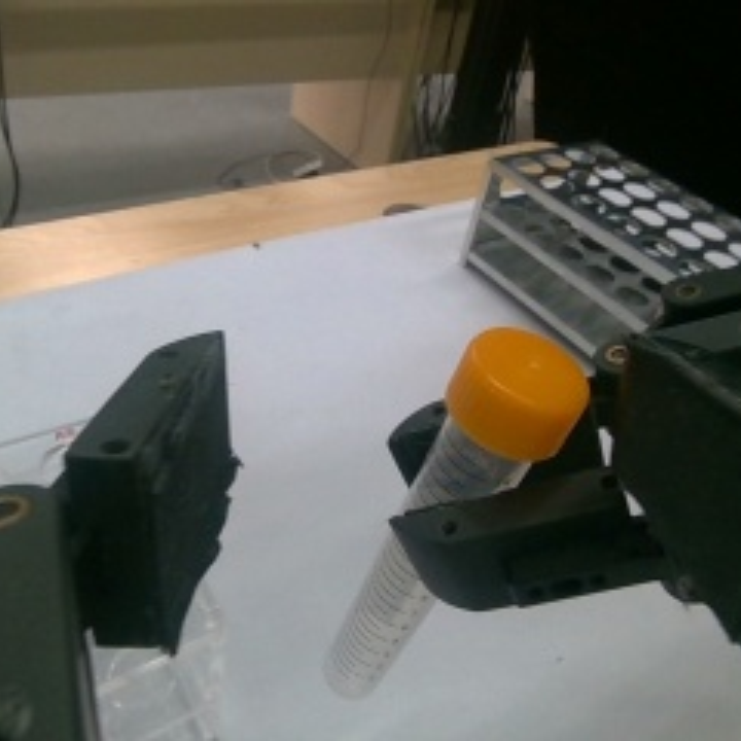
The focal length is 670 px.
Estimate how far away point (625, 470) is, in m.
0.110
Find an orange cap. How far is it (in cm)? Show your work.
Location: (517, 393)
Edge pixels: (459, 364), (575, 422)
Span in the image = sqrt((575 - 459)**2 + (422 - 364)**2) = 130 px
Real span ~ 2.0 cm
Depth = focal length * real span / span in the image = 670 * 2.0 / 130 = 10.3 cm
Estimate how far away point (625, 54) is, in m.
1.229
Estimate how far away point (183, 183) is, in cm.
191.1
